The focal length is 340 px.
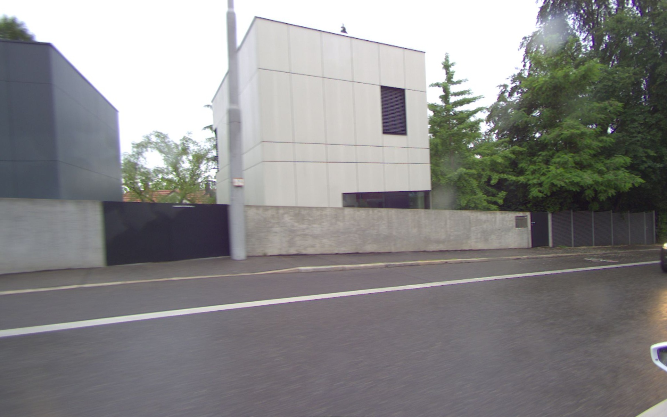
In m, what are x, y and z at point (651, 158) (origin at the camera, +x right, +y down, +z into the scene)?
(14.36, -2.31, 15.58)

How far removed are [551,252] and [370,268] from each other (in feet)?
27.9

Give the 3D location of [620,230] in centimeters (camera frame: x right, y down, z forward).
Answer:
(1556, 104, 1872)

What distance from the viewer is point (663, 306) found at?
565 cm

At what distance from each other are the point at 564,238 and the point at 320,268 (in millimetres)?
13692

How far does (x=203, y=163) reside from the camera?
2792 centimetres

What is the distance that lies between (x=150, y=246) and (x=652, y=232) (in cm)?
2656

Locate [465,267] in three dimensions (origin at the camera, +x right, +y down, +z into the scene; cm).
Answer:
(341, 142, 899)

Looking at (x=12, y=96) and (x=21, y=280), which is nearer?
(x=21, y=280)

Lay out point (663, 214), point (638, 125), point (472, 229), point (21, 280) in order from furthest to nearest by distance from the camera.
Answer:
point (663, 214), point (638, 125), point (472, 229), point (21, 280)

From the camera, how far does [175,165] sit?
1022 inches

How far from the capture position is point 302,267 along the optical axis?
8.00m

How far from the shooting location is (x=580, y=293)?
20.8 feet

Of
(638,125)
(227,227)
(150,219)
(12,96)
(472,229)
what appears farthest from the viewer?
(638,125)

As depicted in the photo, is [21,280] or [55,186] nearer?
[21,280]

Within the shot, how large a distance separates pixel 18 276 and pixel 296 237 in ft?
19.4

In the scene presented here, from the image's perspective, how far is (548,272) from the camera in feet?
28.0

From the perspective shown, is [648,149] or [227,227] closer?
[227,227]

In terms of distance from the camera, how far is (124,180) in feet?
77.2

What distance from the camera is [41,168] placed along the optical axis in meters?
9.62

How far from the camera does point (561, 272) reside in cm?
851

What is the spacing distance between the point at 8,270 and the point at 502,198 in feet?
60.3

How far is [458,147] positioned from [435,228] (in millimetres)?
5853
